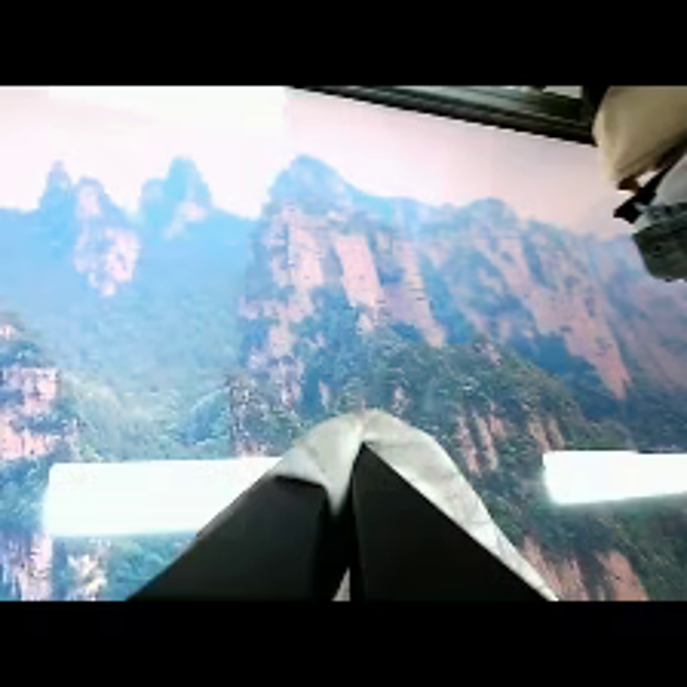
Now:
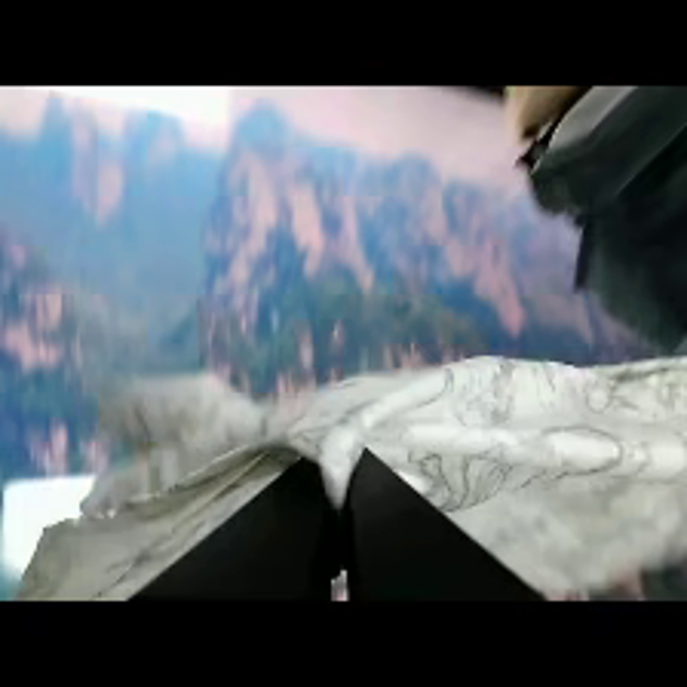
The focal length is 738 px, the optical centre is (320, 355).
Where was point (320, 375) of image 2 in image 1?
hidden
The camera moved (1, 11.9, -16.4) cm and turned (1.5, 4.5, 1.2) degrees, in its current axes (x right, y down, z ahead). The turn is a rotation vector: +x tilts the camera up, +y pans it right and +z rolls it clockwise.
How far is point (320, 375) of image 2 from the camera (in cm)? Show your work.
Same point in image 1: hidden, so can't triangulate
Depth by eye ≈ 73.7 cm
